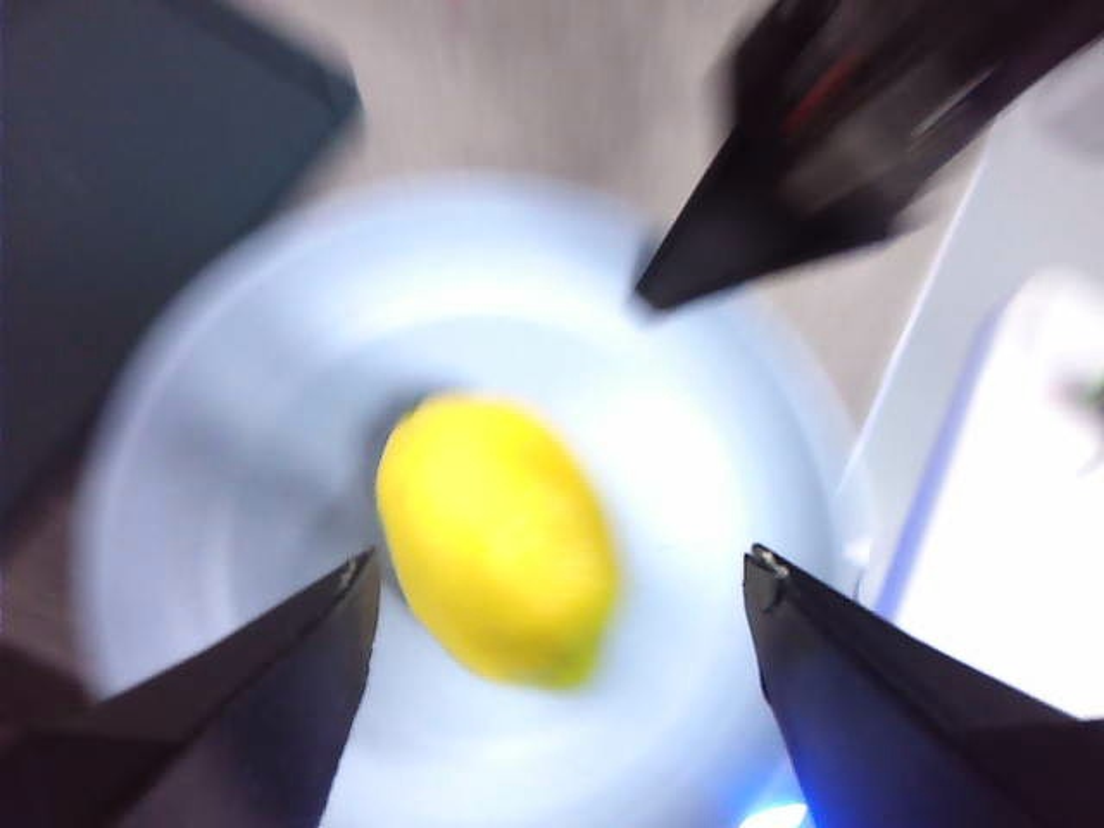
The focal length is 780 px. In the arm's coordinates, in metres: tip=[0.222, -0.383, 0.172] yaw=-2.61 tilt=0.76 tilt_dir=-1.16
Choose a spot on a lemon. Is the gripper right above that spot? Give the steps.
Lemon: pixel (501, 544)
Going straight down, the gripper lands at: (534, 630)
Error right in the image ≈ -0.009 m
Error up in the image ≈ 0.019 m
Image right, in the arm's axes = (cos(yaw), sin(yaw)) = (cos(-2.61), sin(-2.61)) = (-0.862, -0.507)
Image up, in the arm's axes = (-sin(yaw), cos(yaw)) = (0.507, -0.862)
Move = error right · image right + error up · image up = -0.009 · (-0.862, -0.507) + 0.019 · (0.507, -0.862) = (0.017, -0.012) m
New position = tip + move = (0.222, -0.383) + (0.017, -0.012) = (0.239, -0.395) m
Length of the move = √(0.017² + (-0.012)²) = 0.021 m
Lined up (within 0.02 m)? 0.021 ≥ 0.02, so no
